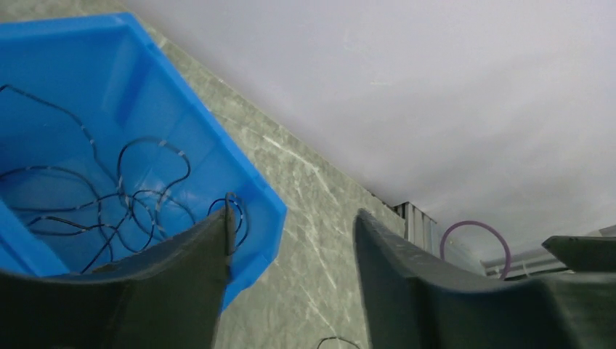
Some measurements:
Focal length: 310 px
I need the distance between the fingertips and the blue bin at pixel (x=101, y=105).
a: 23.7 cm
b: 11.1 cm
a
